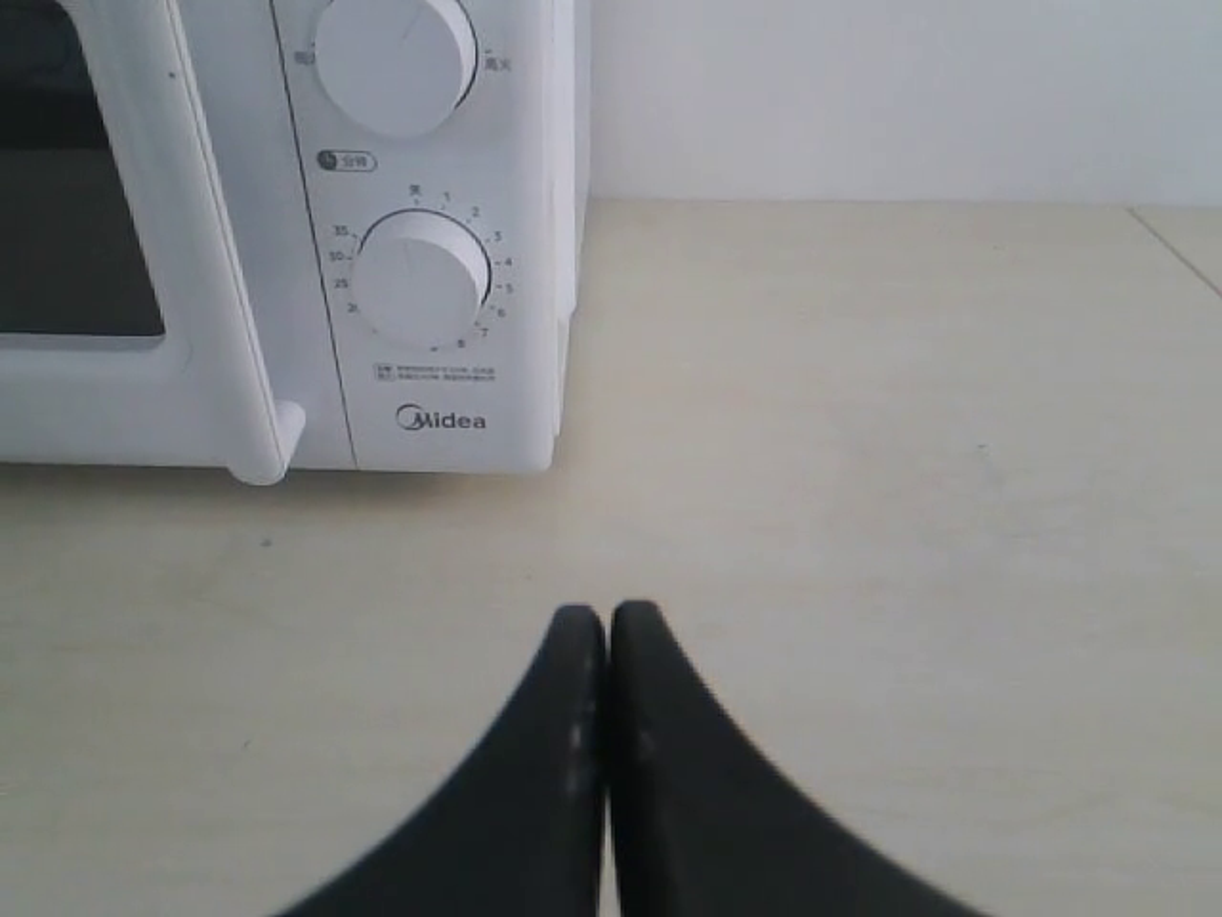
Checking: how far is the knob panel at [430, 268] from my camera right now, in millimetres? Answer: 310mm
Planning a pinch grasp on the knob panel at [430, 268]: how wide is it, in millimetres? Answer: 44mm
